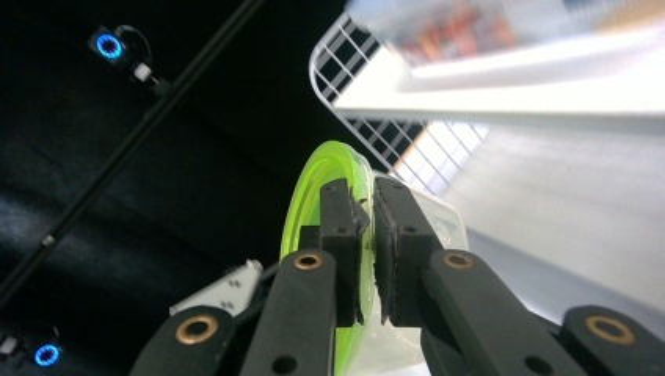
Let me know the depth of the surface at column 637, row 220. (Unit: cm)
Around 26.3 cm.

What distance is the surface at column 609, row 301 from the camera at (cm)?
Around 25.9 cm.

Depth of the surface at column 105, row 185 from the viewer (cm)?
Around 107.9 cm.

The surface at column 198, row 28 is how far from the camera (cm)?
Around 101.6 cm.

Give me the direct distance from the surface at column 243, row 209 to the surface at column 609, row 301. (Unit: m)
Around 1.160 m.

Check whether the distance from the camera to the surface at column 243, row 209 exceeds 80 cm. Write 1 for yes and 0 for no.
1

